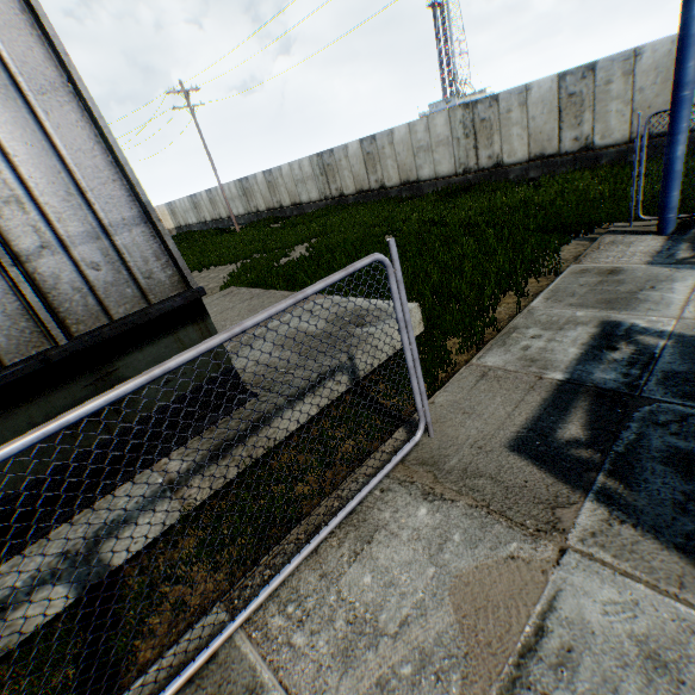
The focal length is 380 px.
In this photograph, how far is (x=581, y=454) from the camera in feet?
11.5

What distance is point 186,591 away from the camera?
3.53 meters

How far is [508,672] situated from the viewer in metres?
2.24

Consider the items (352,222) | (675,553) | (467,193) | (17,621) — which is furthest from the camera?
(352,222)

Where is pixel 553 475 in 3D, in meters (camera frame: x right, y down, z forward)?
(1.86, 1.15, 3.38)

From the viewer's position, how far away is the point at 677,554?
255cm

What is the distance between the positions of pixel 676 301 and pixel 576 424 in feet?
10.3

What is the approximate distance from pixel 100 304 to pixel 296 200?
27626 millimetres

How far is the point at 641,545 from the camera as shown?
267 cm

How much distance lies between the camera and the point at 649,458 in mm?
3268

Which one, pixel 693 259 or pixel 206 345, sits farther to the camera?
pixel 693 259

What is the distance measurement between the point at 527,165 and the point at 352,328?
1553 cm

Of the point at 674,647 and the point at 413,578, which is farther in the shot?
the point at 413,578

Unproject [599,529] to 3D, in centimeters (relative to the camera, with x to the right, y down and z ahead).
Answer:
(193, 140, 284)

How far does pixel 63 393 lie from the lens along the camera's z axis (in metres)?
3.97

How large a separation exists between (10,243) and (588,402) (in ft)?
19.8

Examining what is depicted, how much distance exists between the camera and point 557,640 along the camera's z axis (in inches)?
91.1

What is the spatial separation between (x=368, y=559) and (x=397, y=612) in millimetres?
484

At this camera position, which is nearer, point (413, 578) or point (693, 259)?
point (413, 578)

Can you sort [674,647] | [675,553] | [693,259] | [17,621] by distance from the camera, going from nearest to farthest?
1. [674,647]
2. [675,553]
3. [17,621]
4. [693,259]

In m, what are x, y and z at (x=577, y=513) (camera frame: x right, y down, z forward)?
(1.86, 1.34, 3.01)

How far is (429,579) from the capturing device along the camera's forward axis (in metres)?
2.85

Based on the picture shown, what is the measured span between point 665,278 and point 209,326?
22.8ft
